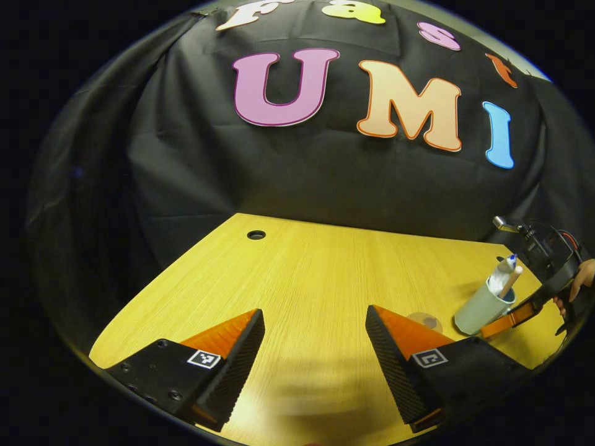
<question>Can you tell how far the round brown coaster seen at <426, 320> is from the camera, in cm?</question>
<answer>29 centimeters</answer>
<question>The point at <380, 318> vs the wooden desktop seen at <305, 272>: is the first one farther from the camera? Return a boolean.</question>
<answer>false</answer>
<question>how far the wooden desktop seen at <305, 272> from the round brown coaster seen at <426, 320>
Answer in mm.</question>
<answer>290 millimeters</answer>
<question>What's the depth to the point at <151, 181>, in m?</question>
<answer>0.53 meters</answer>
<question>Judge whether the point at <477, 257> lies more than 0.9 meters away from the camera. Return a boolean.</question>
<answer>false</answer>
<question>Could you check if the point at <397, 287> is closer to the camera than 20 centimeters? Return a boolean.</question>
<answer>false</answer>
